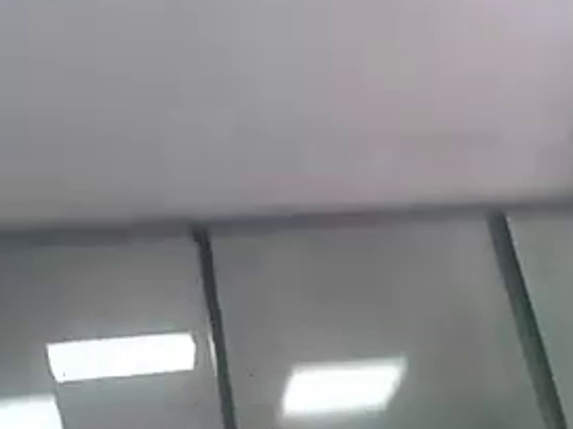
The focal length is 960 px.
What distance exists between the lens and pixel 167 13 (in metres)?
2.08

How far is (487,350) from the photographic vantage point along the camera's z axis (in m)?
2.82

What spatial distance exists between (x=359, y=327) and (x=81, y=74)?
108.5cm

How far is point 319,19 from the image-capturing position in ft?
7.07

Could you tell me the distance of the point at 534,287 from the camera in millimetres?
2933

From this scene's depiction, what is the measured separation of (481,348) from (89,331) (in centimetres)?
113.3

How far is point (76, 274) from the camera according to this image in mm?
2687

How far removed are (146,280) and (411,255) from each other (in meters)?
0.81

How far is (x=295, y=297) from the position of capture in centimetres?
279.5

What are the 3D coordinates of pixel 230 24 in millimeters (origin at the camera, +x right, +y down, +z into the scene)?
(-117, -407, 2125)

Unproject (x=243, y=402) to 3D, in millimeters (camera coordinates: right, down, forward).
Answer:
(-119, 513, 2593)

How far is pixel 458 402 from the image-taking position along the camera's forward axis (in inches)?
106.82

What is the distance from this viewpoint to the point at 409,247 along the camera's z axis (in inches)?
116.60

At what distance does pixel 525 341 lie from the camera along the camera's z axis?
2.82 m

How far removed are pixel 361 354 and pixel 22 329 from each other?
925 mm

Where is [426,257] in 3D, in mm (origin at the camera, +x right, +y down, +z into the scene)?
(435, 133, 2951)
